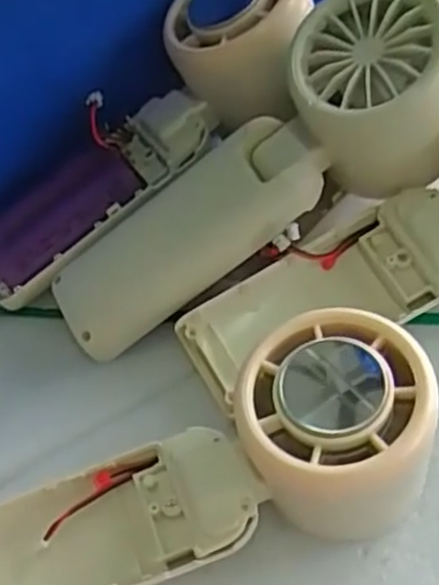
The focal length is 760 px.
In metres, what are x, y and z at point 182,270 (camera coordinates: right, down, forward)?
(-0.013, -0.007, 0.276)

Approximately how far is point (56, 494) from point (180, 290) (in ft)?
0.28

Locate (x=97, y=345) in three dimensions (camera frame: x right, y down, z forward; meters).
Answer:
(-0.046, 0.020, 0.280)

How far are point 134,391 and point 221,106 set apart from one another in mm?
115

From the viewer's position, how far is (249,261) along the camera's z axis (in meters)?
0.27

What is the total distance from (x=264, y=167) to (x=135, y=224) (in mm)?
52

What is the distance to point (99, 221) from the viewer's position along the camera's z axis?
0.975ft

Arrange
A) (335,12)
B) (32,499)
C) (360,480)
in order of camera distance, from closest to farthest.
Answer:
(360,480) < (32,499) < (335,12)

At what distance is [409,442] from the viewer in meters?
0.19

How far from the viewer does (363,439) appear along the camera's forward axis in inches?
7.84

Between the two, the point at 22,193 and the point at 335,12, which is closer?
the point at 335,12

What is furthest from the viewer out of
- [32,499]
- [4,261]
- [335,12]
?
[4,261]

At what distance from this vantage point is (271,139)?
0.28m

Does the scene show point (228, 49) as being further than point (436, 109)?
Yes

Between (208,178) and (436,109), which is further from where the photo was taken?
(208,178)

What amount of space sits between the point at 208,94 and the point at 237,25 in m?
0.03

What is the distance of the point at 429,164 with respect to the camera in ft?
0.90

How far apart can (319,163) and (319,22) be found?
0.04 metres

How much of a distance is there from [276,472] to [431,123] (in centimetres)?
12.8

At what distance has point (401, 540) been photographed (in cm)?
23.0

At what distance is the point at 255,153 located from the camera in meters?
0.28

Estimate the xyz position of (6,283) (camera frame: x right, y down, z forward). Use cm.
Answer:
(-8.2, -0.3, 29.4)

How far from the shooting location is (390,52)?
252 millimetres
